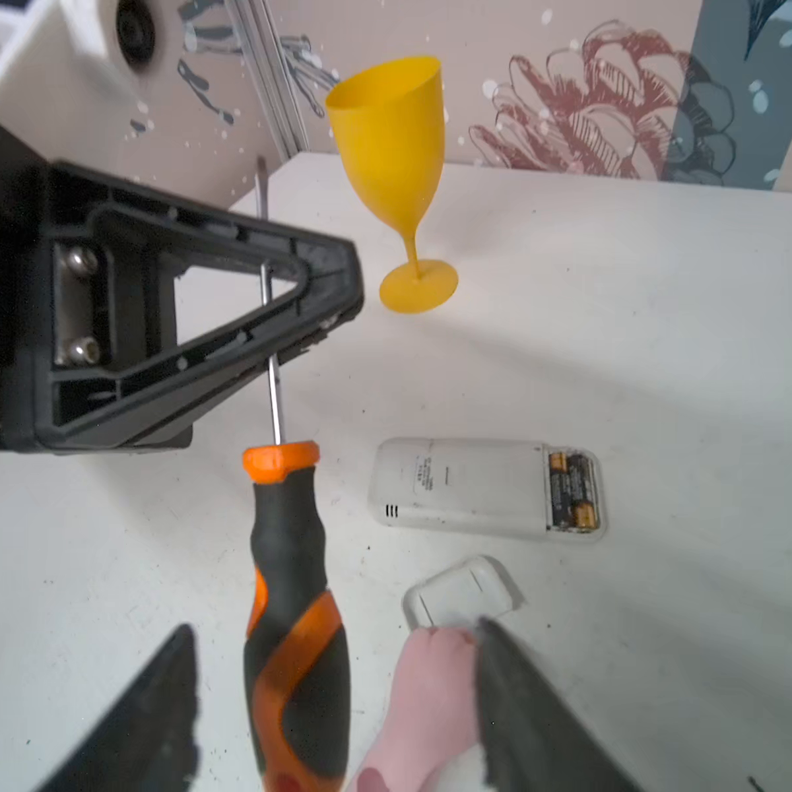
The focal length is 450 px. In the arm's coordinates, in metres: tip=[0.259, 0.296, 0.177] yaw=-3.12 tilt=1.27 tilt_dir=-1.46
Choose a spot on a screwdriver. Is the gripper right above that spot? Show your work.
Screwdriver: at (296, 583)
Where the gripper would land: (347, 660)
Error right in the picture ~ -0.009 m
Error up in the picture ~ 0.012 m
Picture right, in the arm's axes = (cos(yaw), sin(yaw)) = (cos(-3.12), sin(-3.12)) = (-1.000, -0.022)
Picture up, in the arm's axes = (-sin(yaw), cos(yaw)) = (0.022, -1.000)
Move = error right * picture right + error up * picture up = -0.009 * (-1.000, -0.022) + 0.012 * (0.022, -1.000) = (0.009, -0.012) m
Target = tip + move = (0.259, 0.296) + (0.009, -0.012) = (0.268, 0.284) m
Length of the move = sqrt(0.009**2 + (-0.012)**2) = 0.015 m
Lined up (within 0.02 m)? 0.015 < 0.02, so yes
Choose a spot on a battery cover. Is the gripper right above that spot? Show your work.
Battery cover: at (461, 593)
Where the gripper would land: (347, 660)
Error right in the picture ~ 0.029 m
Error up in the picture ~ 0.068 m
Picture right, in the arm's axes = (cos(yaw), sin(yaw)) = (cos(-3.12), sin(-3.12)) = (-1.000, -0.022)
Picture up, in the arm's axes = (-sin(yaw), cos(yaw)) = (0.022, -1.000)
Move = error right * picture right + error up * picture up = 0.029 * (-1.000, -0.022) + 0.068 * (0.022, -1.000) = (-0.028, -0.069) m
Target = tip + move = (0.259, 0.296) + (-0.028, -0.069) = (0.231, 0.227) m
Length of the move = sqrt((-0.028)**2 + (-0.069)**2) = 0.074 m
Lined up (within 0.02 m)? 0.074 >= 0.02, so no
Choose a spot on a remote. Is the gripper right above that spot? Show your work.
Remote: at (455, 490)
Where the gripper would land: (347, 660)
Error right in the picture ~ 0.037 m
Error up in the picture ~ 0.118 m
Picture right, in the arm's axes = (cos(yaw), sin(yaw)) = (cos(-3.12), sin(-3.12)) = (-1.000, -0.022)
Picture up, in the arm's axes = (-sin(yaw), cos(yaw)) = (0.022, -1.000)
Move = error right * picture right + error up * picture up = 0.037 * (-1.000, -0.022) + 0.118 * (0.022, -1.000) = (-0.034, -0.119) m
Target = tip + move = (0.259, 0.296) + (-0.034, -0.119) = (0.225, 0.177) m
Length of the move = sqrt((-0.034)**2 + (-0.119)**2) = 0.124 m
Lined up (within 0.02 m)? 0.124 >= 0.02, so no
